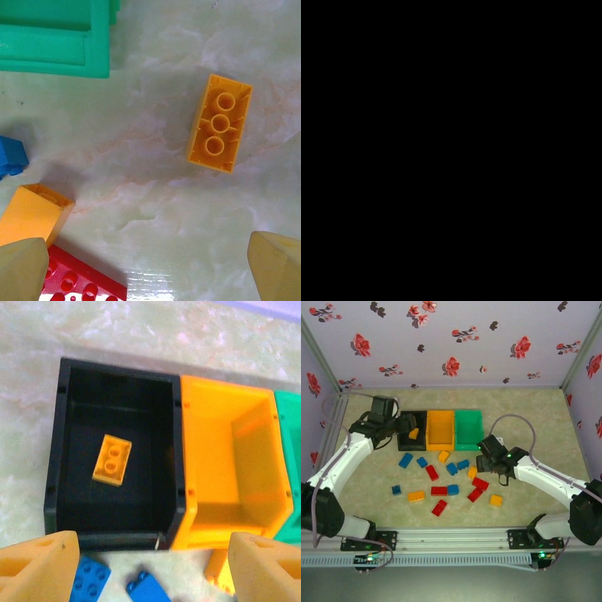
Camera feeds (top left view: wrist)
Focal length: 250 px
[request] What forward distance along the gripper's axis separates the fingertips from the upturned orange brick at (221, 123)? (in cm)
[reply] 9.6 centimeters
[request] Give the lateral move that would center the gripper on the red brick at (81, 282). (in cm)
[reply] 4.3 centimeters to the left
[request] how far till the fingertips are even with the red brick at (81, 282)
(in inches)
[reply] 1.6 inches
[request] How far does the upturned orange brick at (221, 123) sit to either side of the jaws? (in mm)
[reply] 54 millimeters to the right
